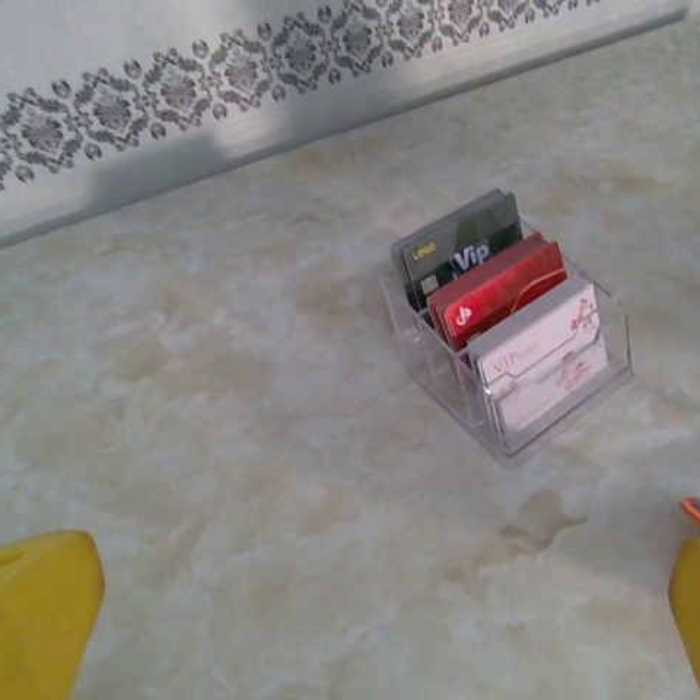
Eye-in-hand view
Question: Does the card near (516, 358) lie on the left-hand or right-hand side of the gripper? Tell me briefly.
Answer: Right, I think.

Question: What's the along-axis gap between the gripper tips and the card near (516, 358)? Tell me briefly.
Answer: Something like 8.1 in.

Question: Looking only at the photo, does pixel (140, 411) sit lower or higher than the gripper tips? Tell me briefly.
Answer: Pixel (140, 411) is higher in the photo.

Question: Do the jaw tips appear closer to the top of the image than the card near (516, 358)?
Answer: No.

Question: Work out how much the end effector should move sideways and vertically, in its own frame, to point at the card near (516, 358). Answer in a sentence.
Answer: Move the gripper 2.8 in right and 2.5 in down.

